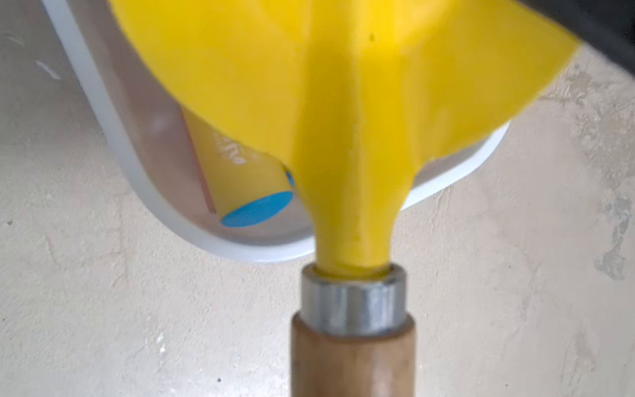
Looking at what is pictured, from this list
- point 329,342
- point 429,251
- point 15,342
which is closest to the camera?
point 329,342

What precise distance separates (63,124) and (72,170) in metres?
0.018

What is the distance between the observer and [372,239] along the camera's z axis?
0.213ft

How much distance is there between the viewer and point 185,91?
64mm

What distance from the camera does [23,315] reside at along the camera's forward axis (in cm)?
18.5

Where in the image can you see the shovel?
(342, 24)

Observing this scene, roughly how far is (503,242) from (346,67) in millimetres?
233

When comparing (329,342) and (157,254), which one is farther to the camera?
(157,254)

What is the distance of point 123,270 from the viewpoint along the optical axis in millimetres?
197

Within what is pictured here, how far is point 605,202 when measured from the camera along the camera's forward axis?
0.943 ft

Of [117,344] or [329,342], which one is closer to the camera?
[329,342]

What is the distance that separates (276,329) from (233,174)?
10.8cm

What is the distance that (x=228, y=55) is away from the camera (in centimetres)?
6.4

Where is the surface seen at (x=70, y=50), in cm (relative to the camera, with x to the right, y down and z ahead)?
(-6.8, -3.8, 12.9)

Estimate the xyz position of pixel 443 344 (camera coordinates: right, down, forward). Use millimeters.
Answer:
(77, 84, 251)

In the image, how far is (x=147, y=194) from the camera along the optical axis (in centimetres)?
13.5

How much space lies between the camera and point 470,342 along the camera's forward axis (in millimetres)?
257

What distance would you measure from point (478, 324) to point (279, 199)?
0.180 meters
